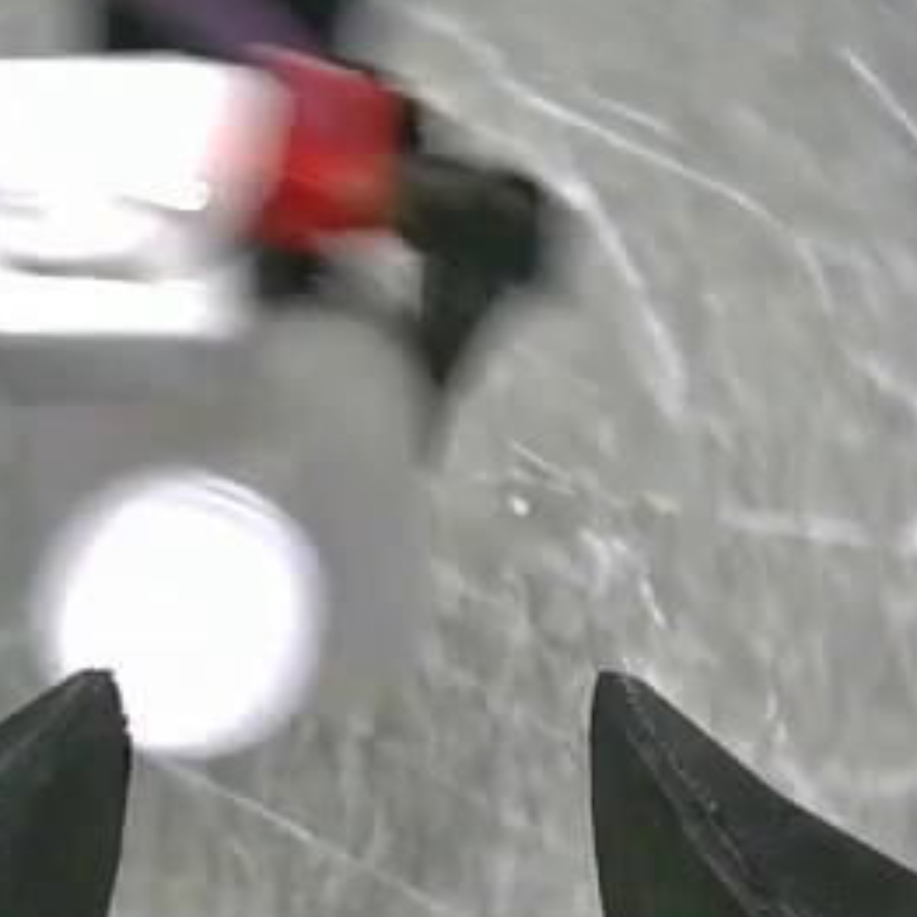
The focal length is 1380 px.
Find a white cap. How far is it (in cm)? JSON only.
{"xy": [183, 589], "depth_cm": 20.2}
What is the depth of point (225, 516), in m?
0.201
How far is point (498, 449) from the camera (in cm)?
50.5
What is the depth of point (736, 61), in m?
0.539
